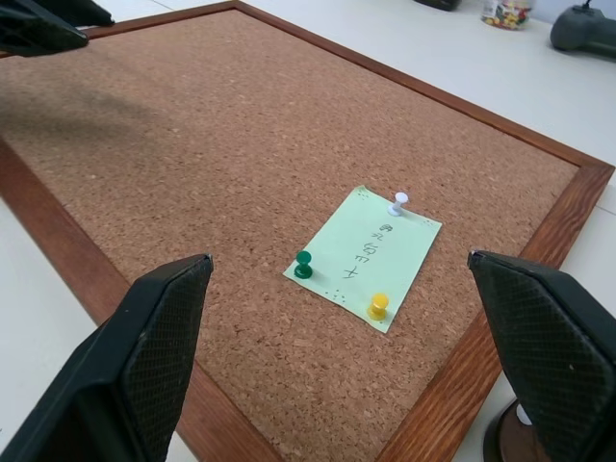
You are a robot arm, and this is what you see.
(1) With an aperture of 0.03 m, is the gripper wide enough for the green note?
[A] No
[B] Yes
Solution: [A] No
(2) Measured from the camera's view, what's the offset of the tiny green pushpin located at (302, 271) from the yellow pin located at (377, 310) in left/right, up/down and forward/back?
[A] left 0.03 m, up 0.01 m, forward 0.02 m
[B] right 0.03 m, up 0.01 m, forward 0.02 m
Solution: [A] left 0.03 m, up 0.01 m, forward 0.02 m
